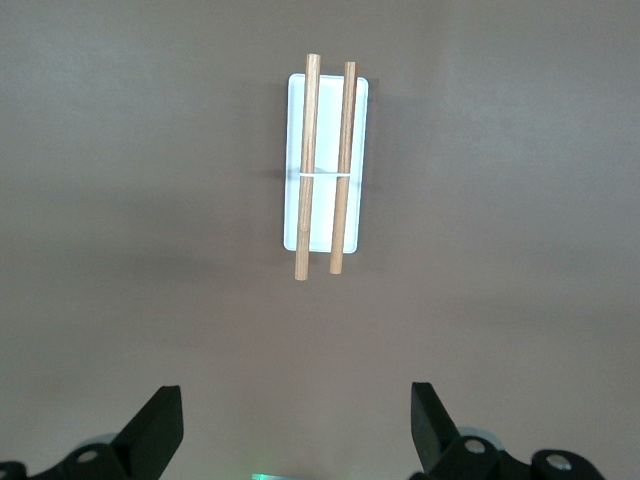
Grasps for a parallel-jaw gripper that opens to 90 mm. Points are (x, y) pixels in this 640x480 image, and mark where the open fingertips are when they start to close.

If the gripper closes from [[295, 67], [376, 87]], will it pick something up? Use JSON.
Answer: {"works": false, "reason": "off_balance"}

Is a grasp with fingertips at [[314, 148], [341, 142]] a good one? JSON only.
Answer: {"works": false, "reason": "too_narrow"}

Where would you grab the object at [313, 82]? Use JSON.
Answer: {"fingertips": [[331, 188], [332, 159]]}

